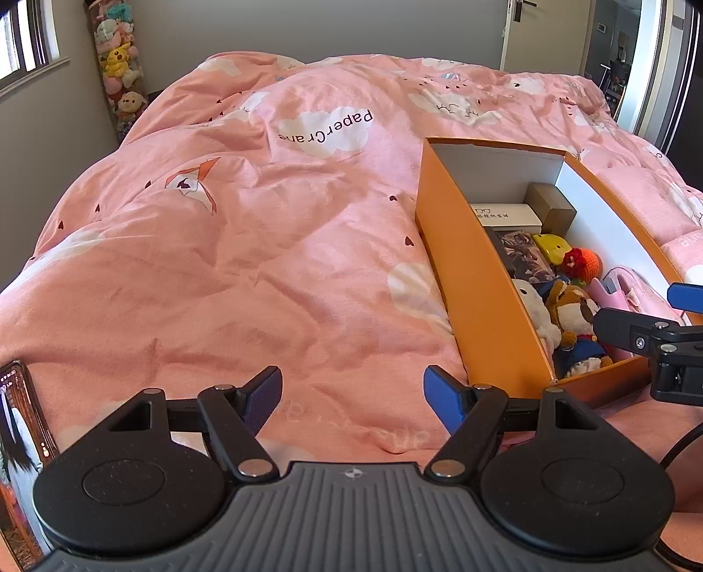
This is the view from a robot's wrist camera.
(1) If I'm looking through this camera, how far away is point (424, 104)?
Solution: About 62.3 centimetres.
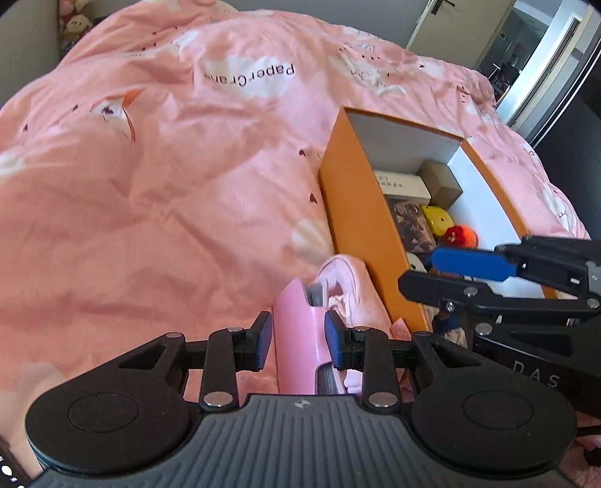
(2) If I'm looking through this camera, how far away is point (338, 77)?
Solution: About 52.6 centimetres.
